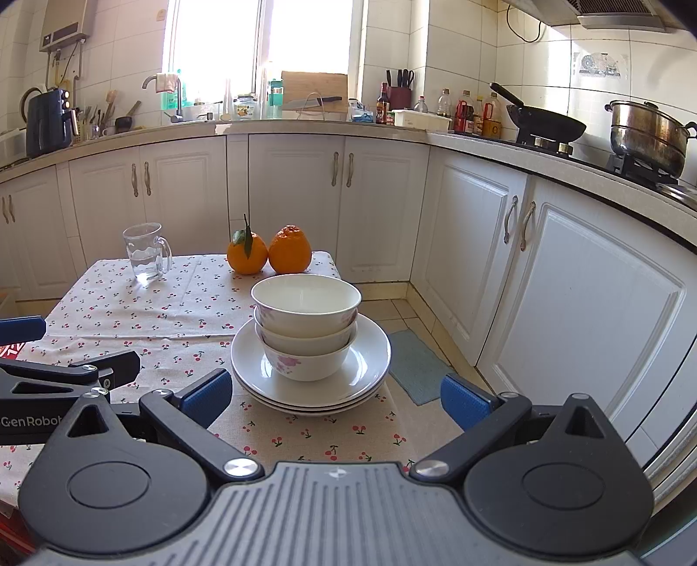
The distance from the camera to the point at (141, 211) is 117.1 cm.
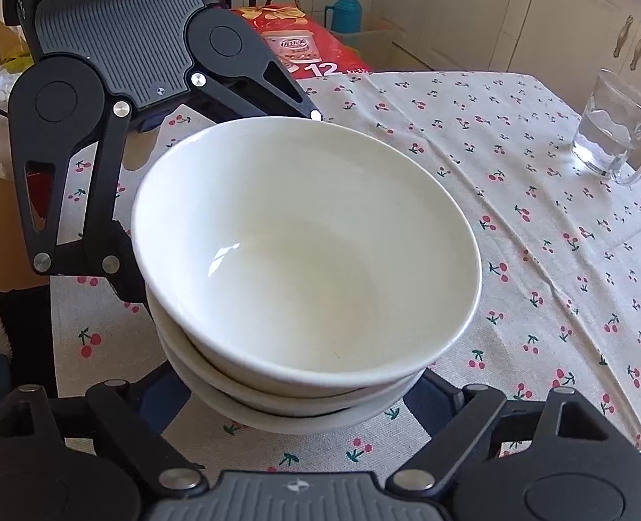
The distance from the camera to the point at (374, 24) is 162.4 cm.
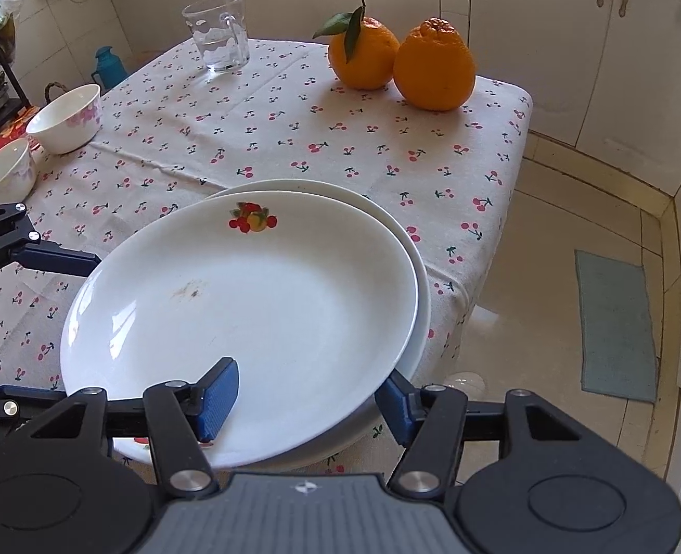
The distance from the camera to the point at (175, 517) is 4.5 cm.
